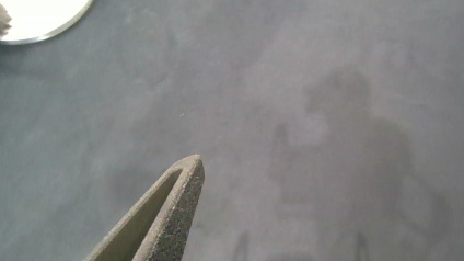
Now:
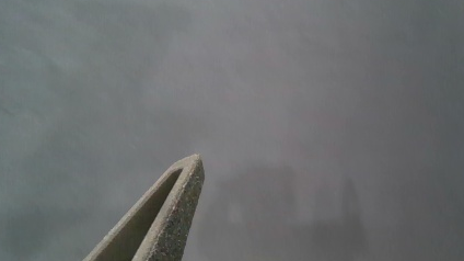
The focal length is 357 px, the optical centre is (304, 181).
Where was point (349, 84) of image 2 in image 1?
[440, 122]
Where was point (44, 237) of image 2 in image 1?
[137, 198]
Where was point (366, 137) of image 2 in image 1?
[435, 184]
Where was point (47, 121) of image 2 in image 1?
[156, 90]
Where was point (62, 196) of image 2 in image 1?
[156, 166]
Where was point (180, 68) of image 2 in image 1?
[280, 62]
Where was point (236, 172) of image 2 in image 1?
[303, 186]
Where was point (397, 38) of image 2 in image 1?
out of view
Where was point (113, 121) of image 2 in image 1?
[209, 104]
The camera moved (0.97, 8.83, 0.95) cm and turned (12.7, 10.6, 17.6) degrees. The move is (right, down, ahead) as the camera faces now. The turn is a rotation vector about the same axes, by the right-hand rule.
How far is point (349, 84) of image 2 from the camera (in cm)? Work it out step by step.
Same point in image 1: (440, 122)
Lens distortion: small
Without the rotation = (440, 122) rotated by (-12.7, -10.6, -17.6) degrees = (357, 176)
Parallax in y = 176 - 84 = 92 px
Pixels from centre = 176 - 181 = -5 px
Depth = (focal length · move down - pixels from centre · move ahead) / parallax = (357 · 8.83 - (-5) · 0.95) / 92 = (3152.31 - (-4.75)) / 92 = 3157.06 / 92 = 34.3 cm
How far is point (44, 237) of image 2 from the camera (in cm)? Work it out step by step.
Same point in image 1: (137, 198)
Lens distortion: small
Without the rotation = (137, 198) rotated by (-12.7, -10.6, -17.6) degrees = (65, 356)
Parallax in y = 356 - 237 = 119 px
Pixels from centre = 356 - 181 = 175 px
Depth = (focal length · move down - pixels from centre · move ahead) / parallax = (357 · 8.83 - 175 · 0.95) / 119 = (3152.31 - 166.25) / 119 = 2986.06 / 119 = 25.1 cm
